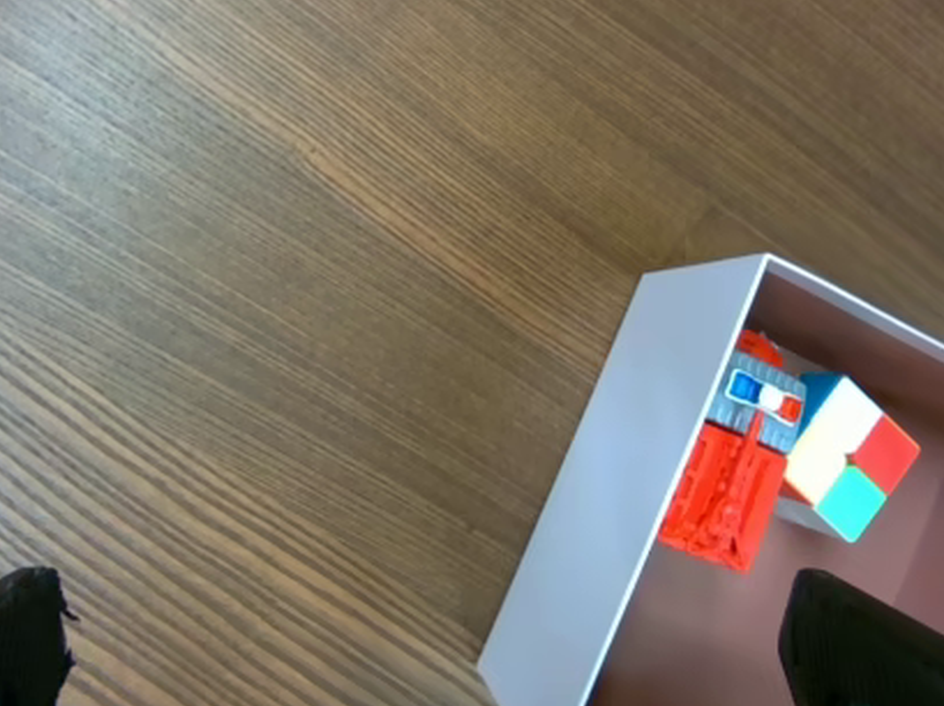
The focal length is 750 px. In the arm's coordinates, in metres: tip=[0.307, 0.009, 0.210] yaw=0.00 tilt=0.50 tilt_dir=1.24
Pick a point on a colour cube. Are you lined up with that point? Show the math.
Colour cube: at (850, 457)
Going straight down, the gripper lands at: (331, 429)
Offset right in the picture ≈ 0.207 m
Offset up in the picture ≈ -0.008 m
Picture right, in the arm's axes = (cos(yaw), sin(yaw)) = (cos(0.00), sin(0.00)) = (1.000, 0.000)
Picture up, in the arm's axes = (-sin(yaw), cos(yaw)) = (0.000, 1.000)
Move = offset right × picture right + offset up × picture up = 0.207 × (1.000, 0.000) + (-0.008) × (0.000, 1.000) = (0.207, -0.008) m
Goal = tip + move = (0.307, 0.009) + (0.207, -0.008) = (0.514, 0.001) m
Length of the move = √(0.207² + (-0.008)²) = 0.207 m
Lined up (within 0.02 m)? 0.207 ≥ 0.02, so no
